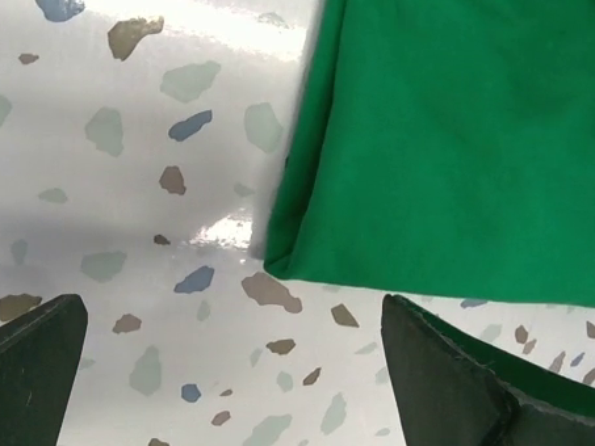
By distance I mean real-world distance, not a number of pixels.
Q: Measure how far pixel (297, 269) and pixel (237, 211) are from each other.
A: about 3.3cm
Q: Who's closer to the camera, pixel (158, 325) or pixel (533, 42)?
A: pixel (158, 325)
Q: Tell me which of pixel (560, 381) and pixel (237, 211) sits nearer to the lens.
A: pixel (560, 381)
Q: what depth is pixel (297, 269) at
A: about 19.9cm
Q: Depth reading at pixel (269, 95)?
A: about 18.1cm
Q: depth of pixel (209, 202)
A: about 18.3cm
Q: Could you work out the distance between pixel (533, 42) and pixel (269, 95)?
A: about 12.2cm
